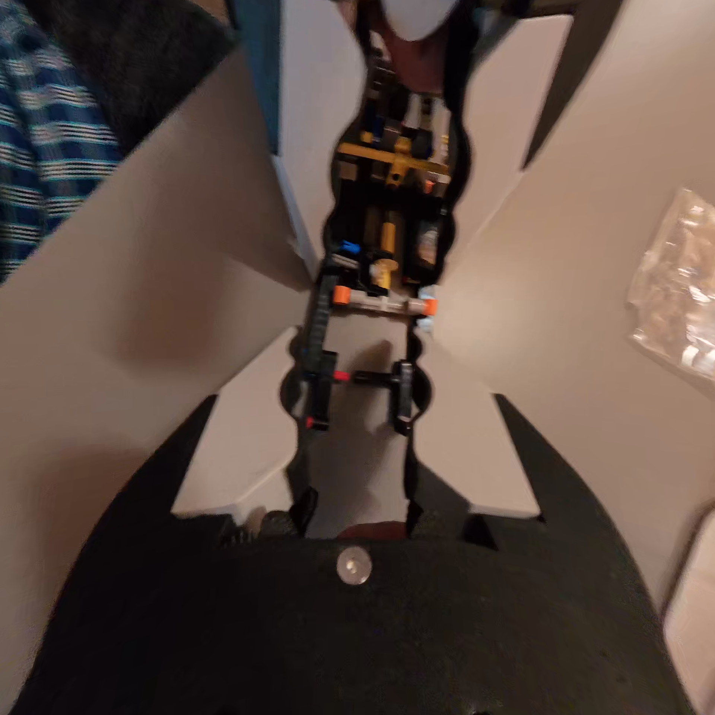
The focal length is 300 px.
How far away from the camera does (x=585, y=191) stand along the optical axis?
7.58 inches

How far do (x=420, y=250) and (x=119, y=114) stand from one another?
0.721 feet

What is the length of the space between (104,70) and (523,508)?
12.79 inches

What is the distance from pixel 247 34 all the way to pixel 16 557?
229 mm

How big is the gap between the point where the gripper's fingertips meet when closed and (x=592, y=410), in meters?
0.152

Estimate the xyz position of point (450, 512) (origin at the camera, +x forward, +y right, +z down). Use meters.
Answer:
(0.066, 0.021, 0.034)

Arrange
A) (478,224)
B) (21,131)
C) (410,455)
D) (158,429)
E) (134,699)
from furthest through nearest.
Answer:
(21,131), (158,429), (478,224), (410,455), (134,699)

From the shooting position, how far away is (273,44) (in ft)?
0.280

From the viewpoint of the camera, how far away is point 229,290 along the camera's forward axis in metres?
0.162

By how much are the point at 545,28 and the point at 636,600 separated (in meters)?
0.136

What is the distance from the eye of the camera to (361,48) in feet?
0.288

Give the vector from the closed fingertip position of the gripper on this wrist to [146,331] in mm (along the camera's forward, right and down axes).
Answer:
(2, -109, 2)

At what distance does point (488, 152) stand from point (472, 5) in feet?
0.133

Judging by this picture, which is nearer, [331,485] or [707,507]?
[331,485]

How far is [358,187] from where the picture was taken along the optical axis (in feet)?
0.533

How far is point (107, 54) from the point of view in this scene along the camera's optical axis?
19.8 cm

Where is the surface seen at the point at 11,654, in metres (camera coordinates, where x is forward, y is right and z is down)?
(0.135, -0.156, 0.133)

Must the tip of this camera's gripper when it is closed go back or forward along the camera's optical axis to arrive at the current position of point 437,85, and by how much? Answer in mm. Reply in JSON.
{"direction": "back", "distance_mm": 22}

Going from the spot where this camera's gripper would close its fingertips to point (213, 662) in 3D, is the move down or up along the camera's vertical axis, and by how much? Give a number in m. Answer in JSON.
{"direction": "down", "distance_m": 0.055}

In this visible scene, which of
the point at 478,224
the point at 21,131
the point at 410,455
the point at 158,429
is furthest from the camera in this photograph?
the point at 21,131

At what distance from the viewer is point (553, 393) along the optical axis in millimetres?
179

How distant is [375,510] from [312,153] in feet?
0.546

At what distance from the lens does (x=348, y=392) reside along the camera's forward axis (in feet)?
0.541

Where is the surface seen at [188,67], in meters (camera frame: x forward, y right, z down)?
(0.213, -0.120, -0.206)

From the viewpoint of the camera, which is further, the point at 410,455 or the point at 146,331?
the point at 146,331

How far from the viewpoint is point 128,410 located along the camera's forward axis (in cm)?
15.0

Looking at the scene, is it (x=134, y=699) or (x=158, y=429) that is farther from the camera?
(x=158, y=429)
